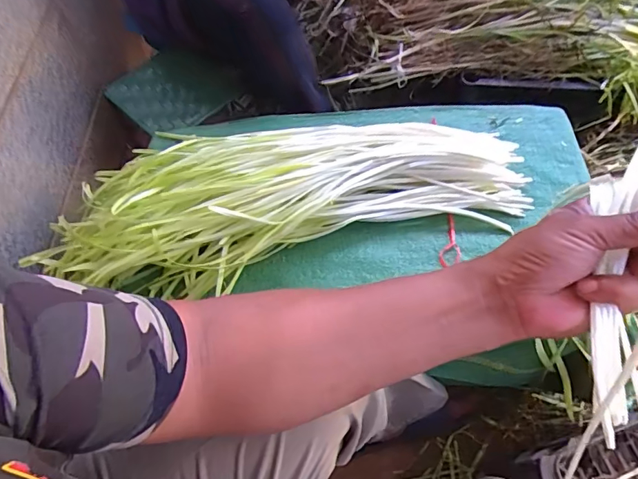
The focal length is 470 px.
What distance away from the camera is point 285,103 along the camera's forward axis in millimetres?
981

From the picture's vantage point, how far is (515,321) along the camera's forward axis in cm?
30.1

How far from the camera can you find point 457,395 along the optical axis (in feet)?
2.60

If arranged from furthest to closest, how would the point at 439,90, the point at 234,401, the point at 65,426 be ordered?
the point at 439,90 → the point at 234,401 → the point at 65,426

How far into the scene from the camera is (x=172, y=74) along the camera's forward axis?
1.00 metres

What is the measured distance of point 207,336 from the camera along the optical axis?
1.107 ft

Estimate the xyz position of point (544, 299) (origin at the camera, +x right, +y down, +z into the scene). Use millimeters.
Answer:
(141, 38, 295)

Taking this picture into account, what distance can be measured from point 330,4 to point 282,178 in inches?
26.42

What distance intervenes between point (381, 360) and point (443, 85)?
75.0 cm

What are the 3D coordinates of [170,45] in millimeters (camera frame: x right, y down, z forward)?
(-296, -387, 938)

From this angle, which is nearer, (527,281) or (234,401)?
(527,281)

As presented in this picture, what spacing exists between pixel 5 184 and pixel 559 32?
0.99 meters

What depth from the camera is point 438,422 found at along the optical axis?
2.534 ft

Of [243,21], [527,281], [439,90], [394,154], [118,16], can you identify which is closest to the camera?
[527,281]

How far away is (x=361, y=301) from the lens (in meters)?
0.33

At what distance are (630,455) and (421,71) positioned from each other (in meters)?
0.71

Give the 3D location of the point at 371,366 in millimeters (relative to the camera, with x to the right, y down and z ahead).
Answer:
(35, 85, 316)

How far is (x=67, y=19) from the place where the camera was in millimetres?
958

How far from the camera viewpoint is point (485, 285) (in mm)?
306

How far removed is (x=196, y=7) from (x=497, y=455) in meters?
0.90

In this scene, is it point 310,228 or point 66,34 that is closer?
point 310,228

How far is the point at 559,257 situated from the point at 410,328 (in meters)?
0.10

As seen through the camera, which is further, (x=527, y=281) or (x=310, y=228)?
(x=310, y=228)
